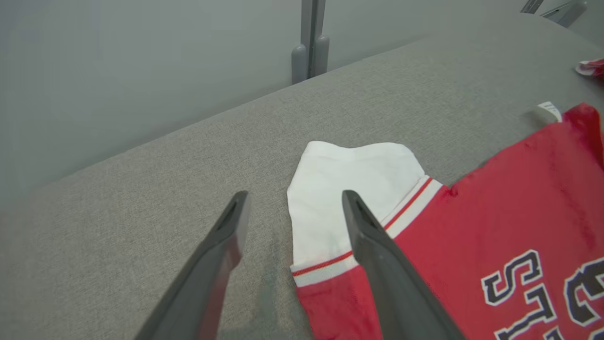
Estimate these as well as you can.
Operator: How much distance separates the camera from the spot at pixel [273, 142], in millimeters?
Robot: Maybe 262 millimeters.
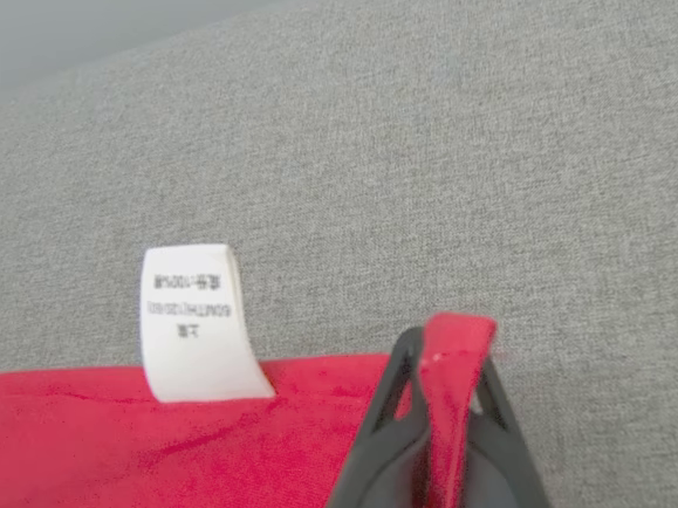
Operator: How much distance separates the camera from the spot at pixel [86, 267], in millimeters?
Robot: Maybe 247 millimeters.
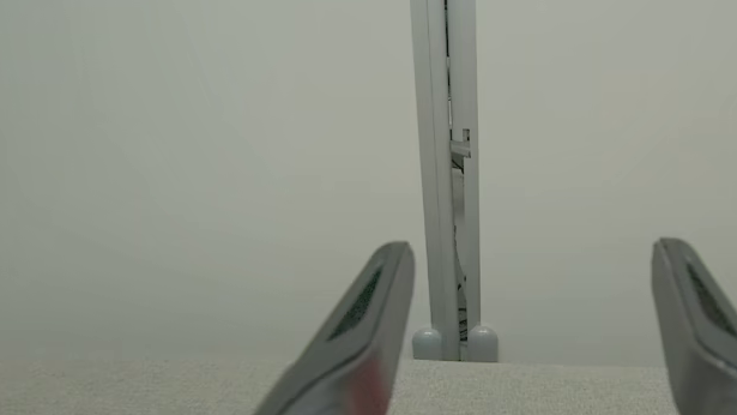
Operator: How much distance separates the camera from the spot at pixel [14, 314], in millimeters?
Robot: Maybe 929 millimeters.
